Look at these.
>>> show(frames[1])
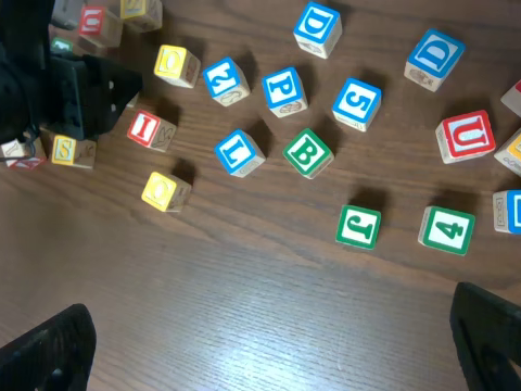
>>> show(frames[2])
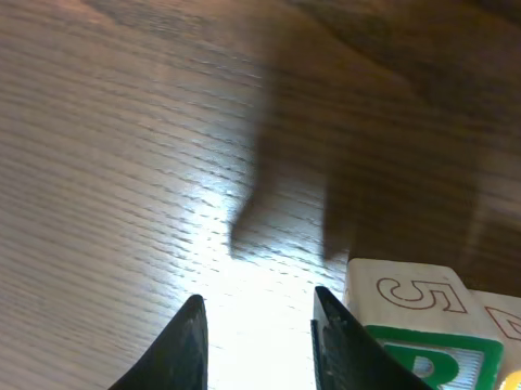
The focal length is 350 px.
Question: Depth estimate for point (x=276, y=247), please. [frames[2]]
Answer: It's 10.9 cm away.

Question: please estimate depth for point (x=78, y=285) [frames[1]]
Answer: The depth is 39.2 cm.

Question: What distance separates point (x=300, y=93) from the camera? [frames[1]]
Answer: I'd estimate 29.5 cm.

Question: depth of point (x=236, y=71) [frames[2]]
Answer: Its depth is about 9.5 cm.

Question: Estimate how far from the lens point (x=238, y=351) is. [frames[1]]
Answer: Somewhere near 33.1 cm.

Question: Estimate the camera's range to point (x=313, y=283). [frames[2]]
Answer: Close to 11.2 cm.

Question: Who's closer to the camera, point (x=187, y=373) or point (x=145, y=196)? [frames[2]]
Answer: Closer: point (x=187, y=373)

